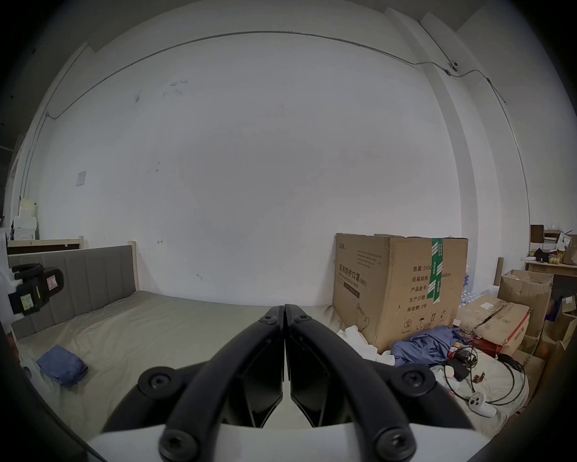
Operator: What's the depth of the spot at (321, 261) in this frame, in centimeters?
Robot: 117.0 centimeters
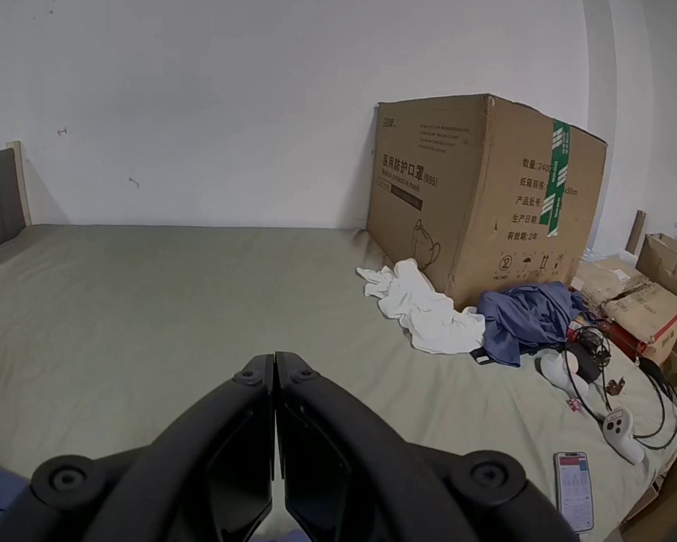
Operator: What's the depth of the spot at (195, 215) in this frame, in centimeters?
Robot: 102.6 centimeters
